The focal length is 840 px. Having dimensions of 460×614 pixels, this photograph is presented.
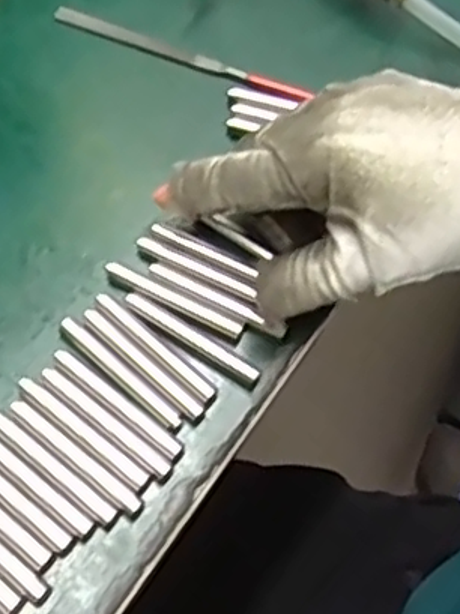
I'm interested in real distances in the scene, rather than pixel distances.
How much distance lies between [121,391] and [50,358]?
3.0 cm

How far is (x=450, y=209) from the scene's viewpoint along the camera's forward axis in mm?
270

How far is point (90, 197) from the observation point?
0.349 metres

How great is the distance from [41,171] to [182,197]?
0.252 ft

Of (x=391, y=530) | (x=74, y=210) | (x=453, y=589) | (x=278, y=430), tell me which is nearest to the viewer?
(x=74, y=210)

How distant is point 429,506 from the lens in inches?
20.93

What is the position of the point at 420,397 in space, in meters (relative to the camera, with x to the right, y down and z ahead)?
(0.227, 0.105, 1.033)

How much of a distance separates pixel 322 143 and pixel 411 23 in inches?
5.81

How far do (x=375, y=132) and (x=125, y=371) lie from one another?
0.124m

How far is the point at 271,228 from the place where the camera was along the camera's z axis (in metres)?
0.332

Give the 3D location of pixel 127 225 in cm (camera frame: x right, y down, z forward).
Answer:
(-4.2, -3.4, 34.1)

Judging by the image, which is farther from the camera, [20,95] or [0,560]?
[20,95]

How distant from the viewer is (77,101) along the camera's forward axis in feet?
1.200

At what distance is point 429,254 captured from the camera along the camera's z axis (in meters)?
0.280

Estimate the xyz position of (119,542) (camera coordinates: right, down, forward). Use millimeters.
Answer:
(-38, 79, 295)

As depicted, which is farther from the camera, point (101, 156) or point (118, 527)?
point (101, 156)

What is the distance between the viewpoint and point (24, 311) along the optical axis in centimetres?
32.4

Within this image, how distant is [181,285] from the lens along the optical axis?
329mm

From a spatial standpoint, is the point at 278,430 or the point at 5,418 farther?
the point at 278,430

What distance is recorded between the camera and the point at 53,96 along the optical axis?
36.5 centimetres

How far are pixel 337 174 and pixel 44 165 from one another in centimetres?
14.0

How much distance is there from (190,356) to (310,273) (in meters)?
0.060

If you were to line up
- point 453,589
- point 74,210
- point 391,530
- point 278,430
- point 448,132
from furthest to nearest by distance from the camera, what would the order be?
point 278,430, point 391,530, point 453,589, point 74,210, point 448,132
